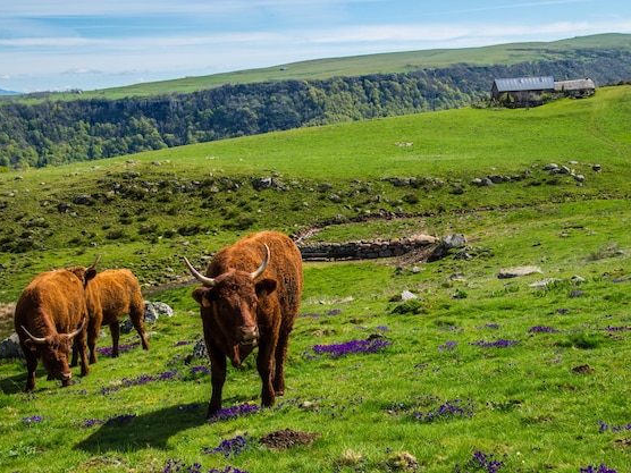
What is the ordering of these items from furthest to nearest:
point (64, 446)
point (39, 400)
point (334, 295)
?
point (334, 295)
point (39, 400)
point (64, 446)

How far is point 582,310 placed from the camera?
2423cm

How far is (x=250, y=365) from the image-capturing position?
19.4 metres

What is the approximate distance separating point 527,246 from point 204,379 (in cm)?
3352

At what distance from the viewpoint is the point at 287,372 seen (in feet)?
63.9

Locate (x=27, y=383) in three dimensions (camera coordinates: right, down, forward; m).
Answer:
(-10.53, 5.40, 20.95)

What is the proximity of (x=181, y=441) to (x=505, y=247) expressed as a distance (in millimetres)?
38316

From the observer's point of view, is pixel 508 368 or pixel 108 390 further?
pixel 108 390

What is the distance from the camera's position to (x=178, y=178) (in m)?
78.4

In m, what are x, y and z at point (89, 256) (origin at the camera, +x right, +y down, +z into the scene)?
(-22.93, 2.07, 57.99)

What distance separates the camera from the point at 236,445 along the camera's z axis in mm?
12090

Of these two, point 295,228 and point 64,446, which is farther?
point 295,228

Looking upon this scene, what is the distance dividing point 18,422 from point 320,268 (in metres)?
37.5

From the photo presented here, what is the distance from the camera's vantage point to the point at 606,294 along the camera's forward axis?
25979 millimetres

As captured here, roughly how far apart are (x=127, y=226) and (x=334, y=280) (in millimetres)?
30738

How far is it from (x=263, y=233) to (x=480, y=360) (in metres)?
7.89

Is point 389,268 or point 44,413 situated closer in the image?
point 44,413

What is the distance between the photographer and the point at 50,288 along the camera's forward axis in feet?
71.6

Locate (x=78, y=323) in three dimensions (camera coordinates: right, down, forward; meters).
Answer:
(-9.69, 3.58, 23.45)

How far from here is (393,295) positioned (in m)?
35.6

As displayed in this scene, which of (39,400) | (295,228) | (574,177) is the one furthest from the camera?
(574,177)

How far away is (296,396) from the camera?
1598 cm

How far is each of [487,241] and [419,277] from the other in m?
10.9
